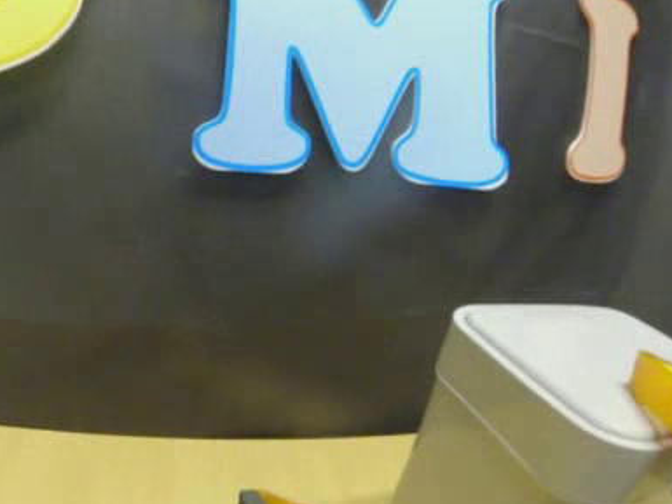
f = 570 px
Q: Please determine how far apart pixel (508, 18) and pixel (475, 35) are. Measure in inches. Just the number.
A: 2.8
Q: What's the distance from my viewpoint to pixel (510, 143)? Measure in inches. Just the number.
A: 26.3
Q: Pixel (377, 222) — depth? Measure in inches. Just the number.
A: 25.2
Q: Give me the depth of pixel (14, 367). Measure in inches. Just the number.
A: 21.2
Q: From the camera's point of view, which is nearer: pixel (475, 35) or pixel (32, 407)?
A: pixel (32, 407)
